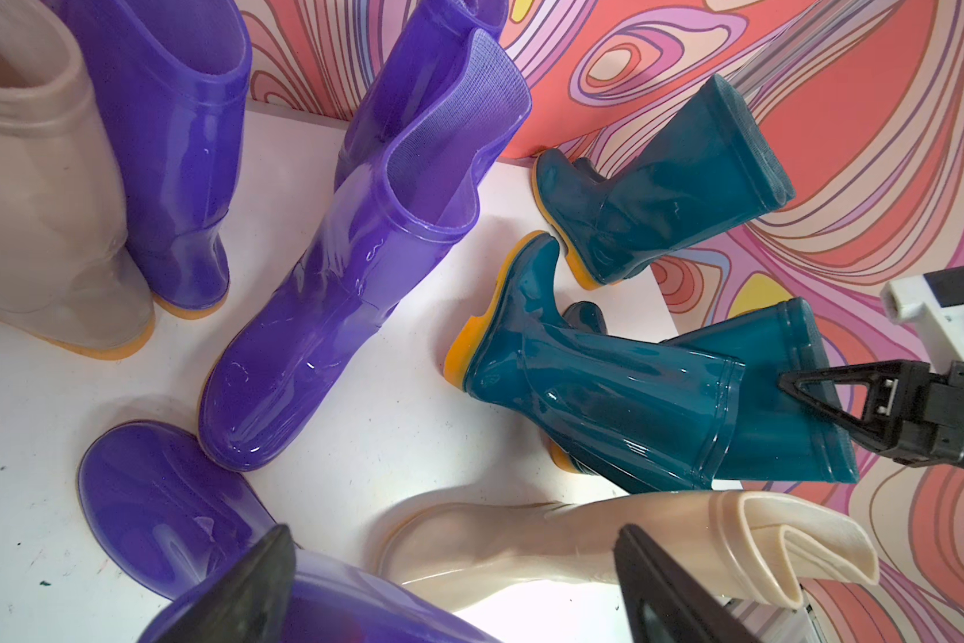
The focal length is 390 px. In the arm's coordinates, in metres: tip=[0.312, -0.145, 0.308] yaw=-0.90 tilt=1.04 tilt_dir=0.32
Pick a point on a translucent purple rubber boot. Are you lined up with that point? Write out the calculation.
Translucent purple rubber boot: pixel (423, 61)
Spot straight below the gripper: (279, 544)
Error right in the picture ≈ 0.008 m
Error up in the picture ≈ 0.281 m
Picture right, in the arm's axes = (cos(yaw), sin(yaw)) = (cos(-0.90), sin(-0.90)) = (0.622, -0.783)
Picture up, in the arm's axes = (-sin(yaw), cos(yaw)) = (0.783, 0.622)
Move = error right × picture right + error up × picture up = 0.008 × (0.622, -0.783) + 0.281 × (0.783, 0.622) = (0.225, 0.169) m
New position = tip + move = (0.312, -0.145) + (0.225, 0.169) = (0.537, 0.024) m
Distance to move = √(0.225² + 0.169²) = 0.281 m
Lined up (within 0.02 m)? 0.281 ≥ 0.02, so no
